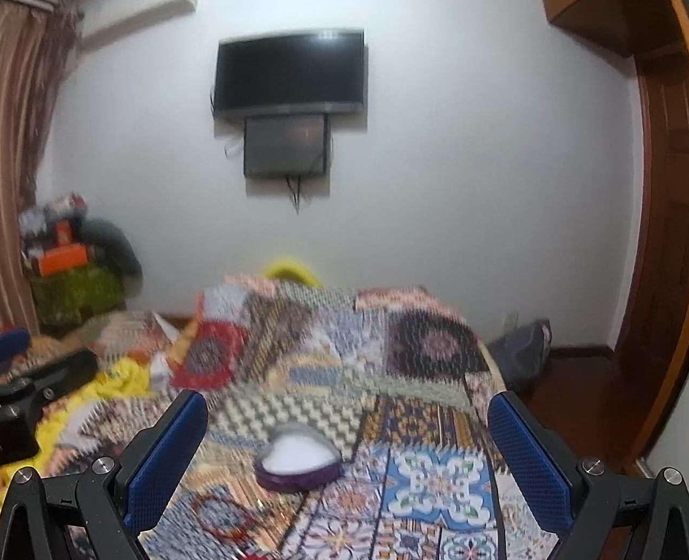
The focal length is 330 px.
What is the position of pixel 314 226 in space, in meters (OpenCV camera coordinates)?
(-0.144, -0.261, 1.609)

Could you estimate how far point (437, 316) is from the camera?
0.888 metres

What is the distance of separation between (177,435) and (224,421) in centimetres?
38.5

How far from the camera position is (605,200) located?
146.0 cm

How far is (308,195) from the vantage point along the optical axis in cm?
156.7

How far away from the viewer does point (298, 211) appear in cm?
159.0

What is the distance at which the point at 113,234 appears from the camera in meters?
1.464

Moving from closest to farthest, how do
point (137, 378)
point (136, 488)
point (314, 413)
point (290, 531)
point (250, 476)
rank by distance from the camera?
point (136, 488) < point (290, 531) < point (250, 476) < point (314, 413) < point (137, 378)

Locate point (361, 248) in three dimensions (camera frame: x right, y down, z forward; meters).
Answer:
(0.081, -0.156, 1.626)

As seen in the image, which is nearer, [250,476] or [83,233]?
[250,476]

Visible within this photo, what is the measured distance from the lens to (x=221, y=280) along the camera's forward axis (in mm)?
1700

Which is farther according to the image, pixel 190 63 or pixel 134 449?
pixel 190 63

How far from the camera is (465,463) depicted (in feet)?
1.162

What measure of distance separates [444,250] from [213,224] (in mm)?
1181

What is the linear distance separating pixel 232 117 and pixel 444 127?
101.5 cm

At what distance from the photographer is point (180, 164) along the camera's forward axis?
1.535m

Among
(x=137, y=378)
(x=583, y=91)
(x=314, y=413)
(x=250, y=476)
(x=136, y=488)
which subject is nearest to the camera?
(x=136, y=488)

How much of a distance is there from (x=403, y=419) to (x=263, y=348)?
42.2 cm

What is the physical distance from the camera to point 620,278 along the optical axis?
5.172ft

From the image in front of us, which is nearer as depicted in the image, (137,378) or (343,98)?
(137,378)

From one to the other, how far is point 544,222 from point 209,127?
1819mm

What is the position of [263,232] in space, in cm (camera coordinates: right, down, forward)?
(-40.6, -24.3, 162.5)

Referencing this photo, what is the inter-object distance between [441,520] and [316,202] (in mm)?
1467
